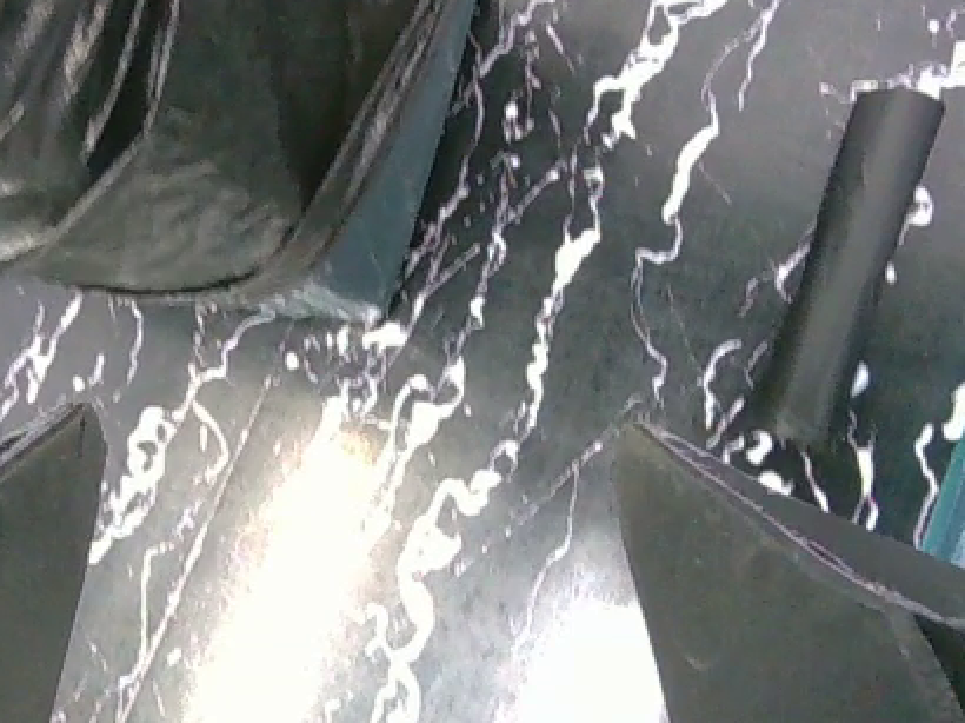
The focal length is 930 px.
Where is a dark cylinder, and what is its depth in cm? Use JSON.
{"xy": [843, 264], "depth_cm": 38.2}
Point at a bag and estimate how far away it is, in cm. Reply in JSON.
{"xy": [69, 27], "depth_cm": 18.1}
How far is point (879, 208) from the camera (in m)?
0.384
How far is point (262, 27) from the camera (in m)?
0.254
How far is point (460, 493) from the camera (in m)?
0.445
